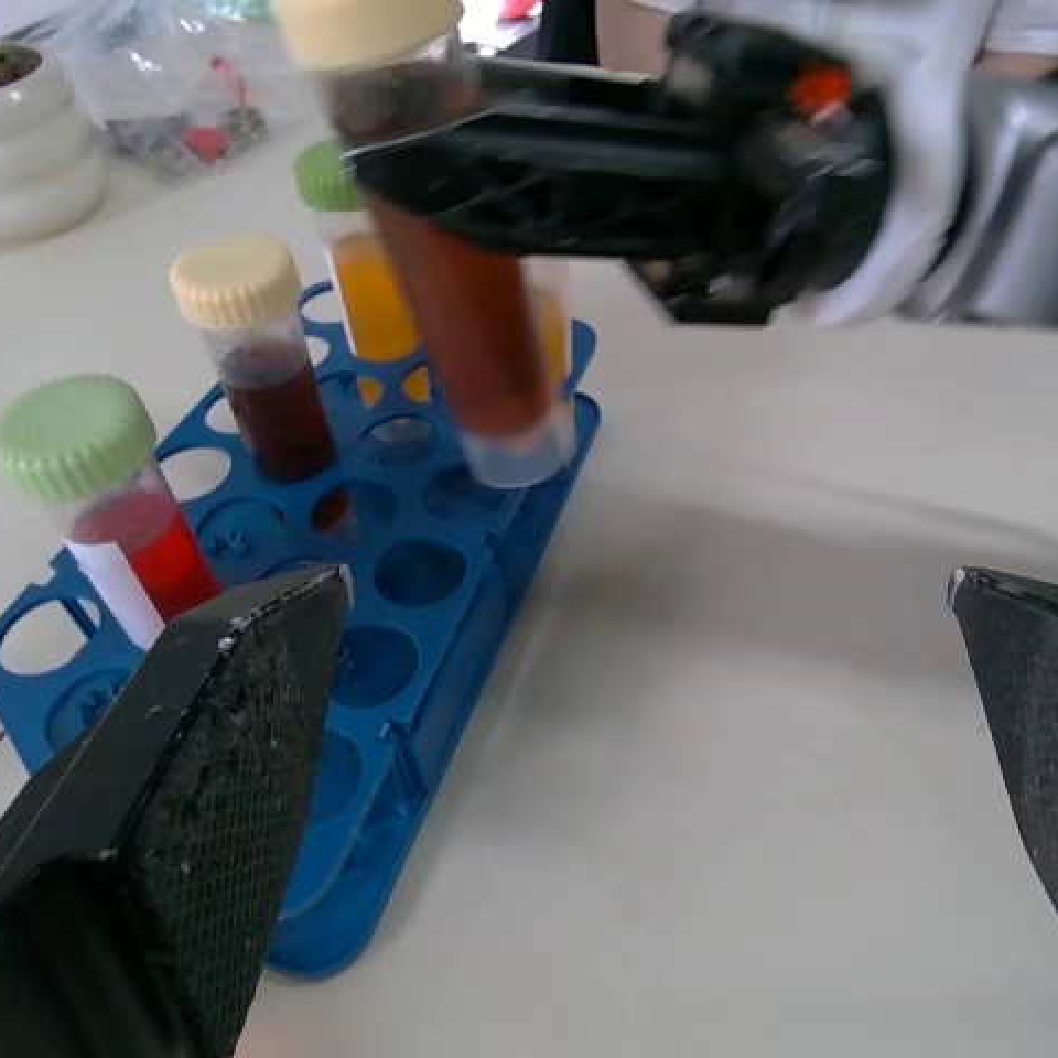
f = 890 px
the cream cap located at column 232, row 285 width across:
3.3 cm
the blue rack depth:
27.3 cm
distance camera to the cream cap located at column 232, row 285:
24.0 cm
